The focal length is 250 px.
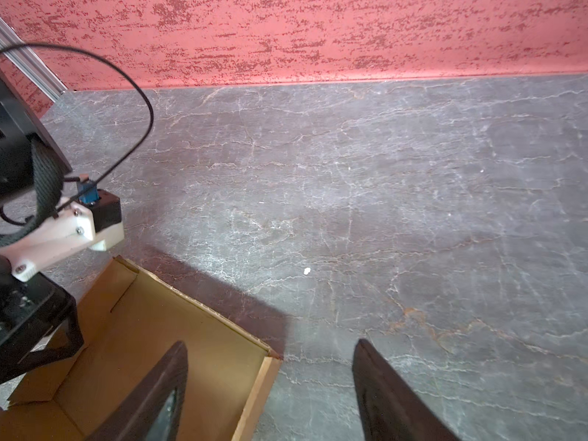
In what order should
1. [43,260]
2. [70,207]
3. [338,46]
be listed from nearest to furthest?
[43,260] < [70,207] < [338,46]

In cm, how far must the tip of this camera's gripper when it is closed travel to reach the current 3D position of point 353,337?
15.3

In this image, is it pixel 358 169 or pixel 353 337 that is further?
pixel 358 169

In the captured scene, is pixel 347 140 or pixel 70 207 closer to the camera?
pixel 70 207

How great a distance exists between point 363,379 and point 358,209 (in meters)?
0.208

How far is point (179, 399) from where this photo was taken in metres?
0.084

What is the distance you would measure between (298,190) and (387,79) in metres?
0.213

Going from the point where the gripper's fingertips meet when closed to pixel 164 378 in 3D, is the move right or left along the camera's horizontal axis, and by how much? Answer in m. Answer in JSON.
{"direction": "left", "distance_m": 0.027}

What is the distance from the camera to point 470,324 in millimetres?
221

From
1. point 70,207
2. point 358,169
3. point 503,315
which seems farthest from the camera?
point 358,169

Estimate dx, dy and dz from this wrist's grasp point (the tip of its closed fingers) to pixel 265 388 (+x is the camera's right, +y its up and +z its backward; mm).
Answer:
(-11, -74, -99)

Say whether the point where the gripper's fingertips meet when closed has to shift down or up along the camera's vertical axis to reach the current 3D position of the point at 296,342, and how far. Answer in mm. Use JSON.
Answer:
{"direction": "down", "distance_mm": 56}

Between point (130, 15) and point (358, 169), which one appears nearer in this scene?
point (358, 169)

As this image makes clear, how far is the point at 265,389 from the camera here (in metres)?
0.195

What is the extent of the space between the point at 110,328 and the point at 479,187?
416 mm

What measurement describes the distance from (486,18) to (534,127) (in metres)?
0.133

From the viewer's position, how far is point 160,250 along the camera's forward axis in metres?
0.293

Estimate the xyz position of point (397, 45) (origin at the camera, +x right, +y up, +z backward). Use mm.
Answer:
(140, 227, -354)

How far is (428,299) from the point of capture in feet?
0.766

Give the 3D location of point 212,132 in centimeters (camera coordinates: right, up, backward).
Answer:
(-13.1, 13.1, -37.9)

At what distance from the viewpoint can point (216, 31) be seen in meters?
0.381

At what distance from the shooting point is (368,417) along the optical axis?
3.39 inches

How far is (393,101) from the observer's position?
0.348 m

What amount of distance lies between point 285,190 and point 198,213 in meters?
0.117

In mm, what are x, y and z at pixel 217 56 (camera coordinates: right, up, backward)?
(-136, 271, -418)

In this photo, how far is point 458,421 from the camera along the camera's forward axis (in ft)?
0.640

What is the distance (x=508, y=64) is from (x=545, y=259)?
0.259 metres
